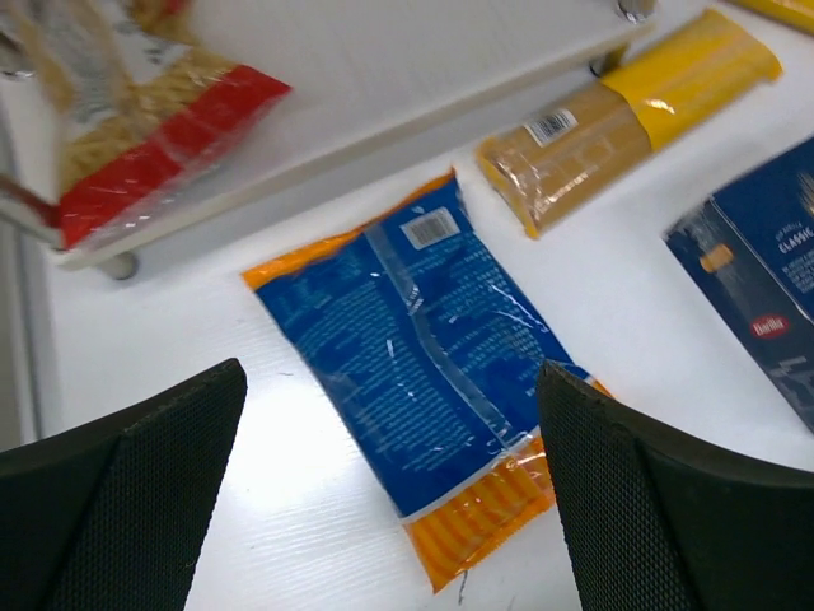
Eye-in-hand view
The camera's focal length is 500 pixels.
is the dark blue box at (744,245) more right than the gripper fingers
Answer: yep
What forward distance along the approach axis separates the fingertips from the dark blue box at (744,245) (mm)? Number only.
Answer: 171
